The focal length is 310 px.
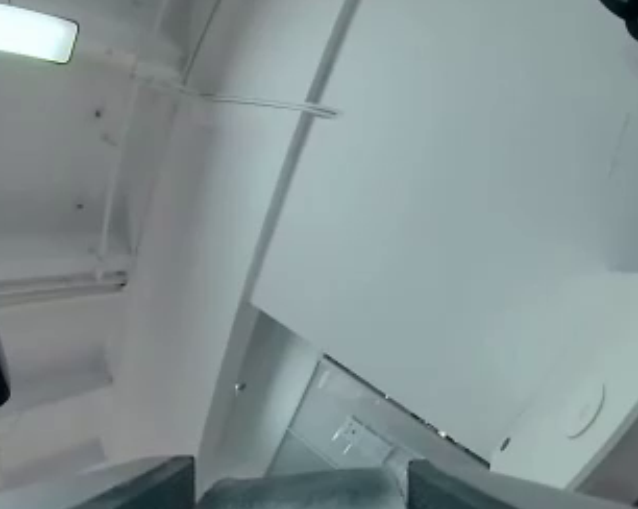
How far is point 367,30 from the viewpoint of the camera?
1354mm

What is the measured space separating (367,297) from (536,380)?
0.770 meters

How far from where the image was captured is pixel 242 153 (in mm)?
1694

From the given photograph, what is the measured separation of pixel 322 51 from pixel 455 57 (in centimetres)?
60.5

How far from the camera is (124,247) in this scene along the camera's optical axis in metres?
2.288

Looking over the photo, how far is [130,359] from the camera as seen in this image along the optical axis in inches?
99.16

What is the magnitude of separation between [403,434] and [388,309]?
3130mm

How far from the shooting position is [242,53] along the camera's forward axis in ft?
5.489

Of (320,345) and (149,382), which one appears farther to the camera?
(149,382)

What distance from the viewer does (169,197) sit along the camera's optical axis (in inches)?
80.90

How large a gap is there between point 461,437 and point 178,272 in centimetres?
194.0

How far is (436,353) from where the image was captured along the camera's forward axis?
3.987 feet

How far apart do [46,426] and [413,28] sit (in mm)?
4473

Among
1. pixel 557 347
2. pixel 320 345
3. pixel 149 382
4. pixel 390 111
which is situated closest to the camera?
pixel 557 347

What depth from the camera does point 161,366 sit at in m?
2.219

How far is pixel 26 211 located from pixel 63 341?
4.489 ft

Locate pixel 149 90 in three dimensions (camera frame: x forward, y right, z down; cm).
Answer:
(184.5, -108.9, -111.5)

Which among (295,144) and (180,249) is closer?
(295,144)

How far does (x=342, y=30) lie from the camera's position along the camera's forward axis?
1407 millimetres

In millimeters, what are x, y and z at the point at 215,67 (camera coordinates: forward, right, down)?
(1788, -611, -1167)

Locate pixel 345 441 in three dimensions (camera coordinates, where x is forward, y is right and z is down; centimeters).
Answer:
(397.2, 40.3, 264.2)

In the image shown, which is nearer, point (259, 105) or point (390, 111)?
point (390, 111)

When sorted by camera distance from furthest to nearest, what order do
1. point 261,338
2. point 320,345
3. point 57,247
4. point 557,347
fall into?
point 261,338 > point 57,247 > point 320,345 > point 557,347
